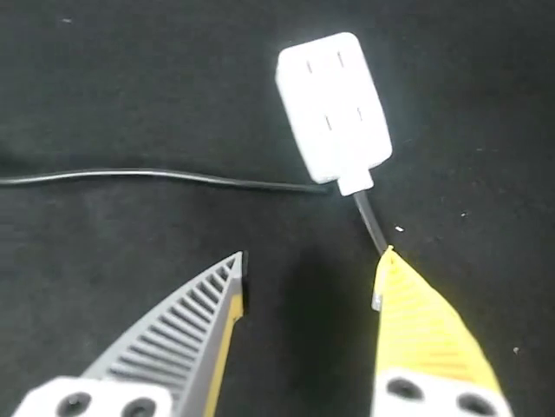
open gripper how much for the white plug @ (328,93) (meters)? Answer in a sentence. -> From the image, the width of the white plug @ (328,93) is estimated at 0.03 meters.
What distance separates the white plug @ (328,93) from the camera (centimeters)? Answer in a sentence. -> In this image, the depth of the white plug @ (328,93) is roughly 14 centimeters.
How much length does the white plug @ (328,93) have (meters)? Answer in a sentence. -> Tip to tip, the white plug @ (328,93) measures about 0.05 meters.
